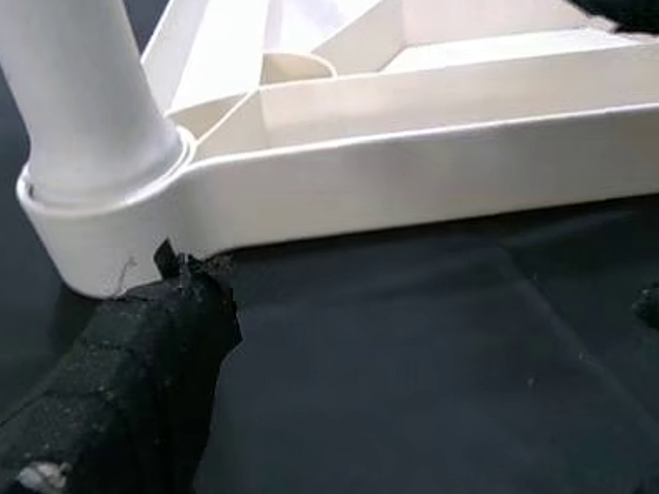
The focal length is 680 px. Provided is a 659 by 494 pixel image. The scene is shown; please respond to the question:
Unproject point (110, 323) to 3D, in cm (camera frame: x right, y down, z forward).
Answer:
(-2.5, 0.9, 8.3)

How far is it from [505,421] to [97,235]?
0.400 ft

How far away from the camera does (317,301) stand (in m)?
0.196

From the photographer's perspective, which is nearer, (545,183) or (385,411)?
(385,411)

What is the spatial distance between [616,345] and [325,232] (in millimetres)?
96

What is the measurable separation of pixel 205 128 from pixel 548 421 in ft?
0.460

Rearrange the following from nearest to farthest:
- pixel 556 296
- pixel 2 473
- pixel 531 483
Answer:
pixel 2 473
pixel 531 483
pixel 556 296

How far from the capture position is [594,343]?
0.551ft

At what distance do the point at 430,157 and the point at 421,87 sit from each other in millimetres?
46

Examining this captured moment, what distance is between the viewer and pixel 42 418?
0.067 m

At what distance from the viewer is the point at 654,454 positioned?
14.2 centimetres

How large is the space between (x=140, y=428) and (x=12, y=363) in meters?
0.142

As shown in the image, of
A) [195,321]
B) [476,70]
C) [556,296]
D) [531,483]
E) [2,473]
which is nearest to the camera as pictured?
[2,473]

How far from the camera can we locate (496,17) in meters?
0.327

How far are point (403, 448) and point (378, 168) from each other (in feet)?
0.290

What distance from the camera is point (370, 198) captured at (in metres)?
0.214

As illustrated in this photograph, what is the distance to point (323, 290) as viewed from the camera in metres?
0.199

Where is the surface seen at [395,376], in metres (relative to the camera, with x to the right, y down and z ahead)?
(0.017, 0.032, 0.170)

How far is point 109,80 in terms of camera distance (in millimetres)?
184

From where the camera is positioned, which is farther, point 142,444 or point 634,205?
point 634,205

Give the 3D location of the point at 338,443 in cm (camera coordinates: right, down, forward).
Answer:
(0.3, 4.5, 15.8)

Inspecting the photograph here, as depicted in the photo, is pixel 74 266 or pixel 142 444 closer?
pixel 142 444

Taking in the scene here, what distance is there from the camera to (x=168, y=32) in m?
0.325
